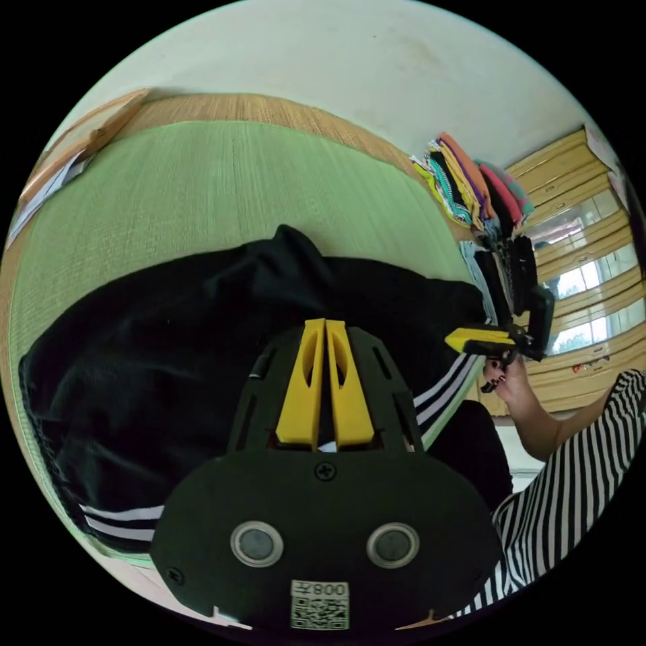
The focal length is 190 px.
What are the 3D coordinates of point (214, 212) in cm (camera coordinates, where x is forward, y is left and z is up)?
(18.6, 13.9, 14.8)

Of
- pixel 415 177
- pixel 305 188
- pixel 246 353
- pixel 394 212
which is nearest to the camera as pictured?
pixel 246 353

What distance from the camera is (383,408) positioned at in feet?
0.231

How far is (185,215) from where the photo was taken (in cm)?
16.7

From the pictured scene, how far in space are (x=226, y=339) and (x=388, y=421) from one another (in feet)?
0.545

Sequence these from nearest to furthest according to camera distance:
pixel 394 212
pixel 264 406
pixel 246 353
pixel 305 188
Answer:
pixel 264 406 < pixel 246 353 < pixel 305 188 < pixel 394 212

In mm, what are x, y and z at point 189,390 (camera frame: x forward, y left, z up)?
(148, 130, -58)

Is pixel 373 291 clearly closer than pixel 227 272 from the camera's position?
No

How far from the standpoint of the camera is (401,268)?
0.330 meters

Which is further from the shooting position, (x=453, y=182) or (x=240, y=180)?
(x=453, y=182)

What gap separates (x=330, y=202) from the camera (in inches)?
11.22

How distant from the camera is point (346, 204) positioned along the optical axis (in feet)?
0.999

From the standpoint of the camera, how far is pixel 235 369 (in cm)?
17.2

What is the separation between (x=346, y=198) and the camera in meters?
0.307

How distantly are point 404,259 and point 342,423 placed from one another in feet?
1.238

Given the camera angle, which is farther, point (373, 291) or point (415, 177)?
point (415, 177)

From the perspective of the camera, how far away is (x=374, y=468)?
0.047 metres

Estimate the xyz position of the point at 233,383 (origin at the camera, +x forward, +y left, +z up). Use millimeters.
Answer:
(168, 89, -52)

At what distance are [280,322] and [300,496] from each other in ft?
0.570

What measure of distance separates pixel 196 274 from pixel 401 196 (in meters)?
0.537

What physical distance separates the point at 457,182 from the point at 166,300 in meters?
0.966

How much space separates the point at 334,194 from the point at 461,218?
71.3 cm

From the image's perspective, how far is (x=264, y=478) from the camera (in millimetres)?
44
